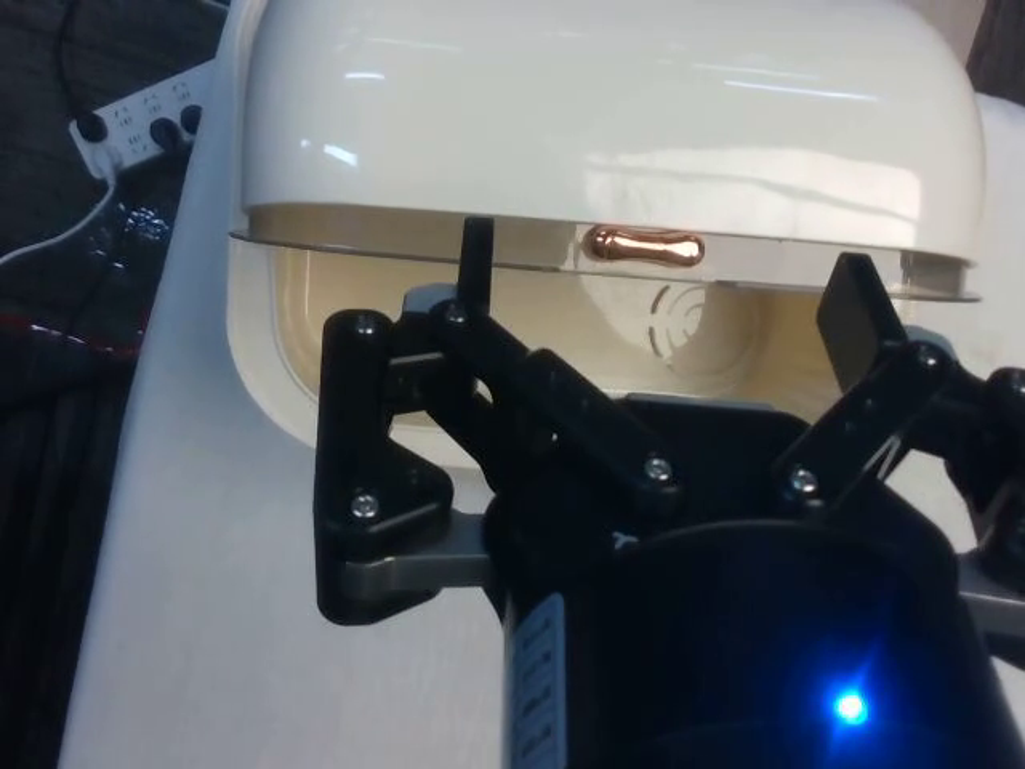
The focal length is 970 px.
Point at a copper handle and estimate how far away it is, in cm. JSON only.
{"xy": [639, 247], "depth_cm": 37.0}
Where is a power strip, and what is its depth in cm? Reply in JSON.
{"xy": [136, 112], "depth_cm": 131.5}
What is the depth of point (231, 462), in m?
0.630
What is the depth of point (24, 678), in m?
1.368
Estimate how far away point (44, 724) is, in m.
1.382
